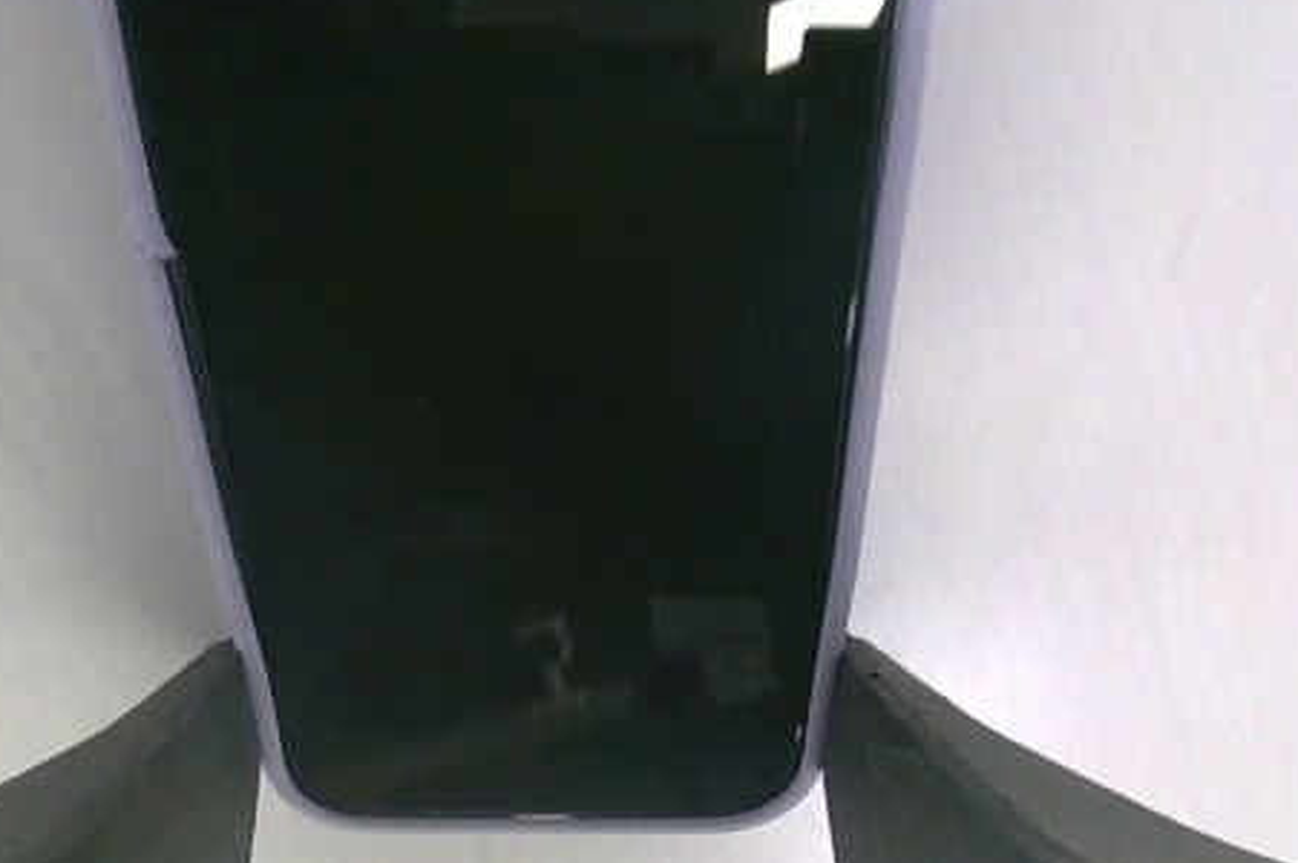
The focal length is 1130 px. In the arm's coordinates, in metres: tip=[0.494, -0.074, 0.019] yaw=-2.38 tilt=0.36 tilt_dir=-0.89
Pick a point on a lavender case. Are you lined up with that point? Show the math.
Lavender case: at (528, 280)
Going straight down, the gripper lands at: (548, 659)
Gap right in the picture ≈ -0.001 m
Gap up in the picture ≈ 0.057 m
Picture right, in the arm's axes = (cos(yaw), sin(yaw)) = (cos(-2.38), sin(-2.38)) = (-0.724, -0.690)
Picture up, in the arm's axes = (-sin(yaw), cos(yaw)) = (0.690, -0.724)
Move = gap right × picture right + gap up × picture up = -0.001 × (-0.724, -0.690) + 0.057 × (0.690, -0.724) = (0.040, -0.041) m
Goal = tip + move = (0.494, -0.074) + (0.040, -0.041) = (0.534, -0.115) m
Length of the move = √(0.040² + (-0.041)²) = 0.057 m
Lined up (within 0.02 m)? 0.057 ≥ 0.02, so no
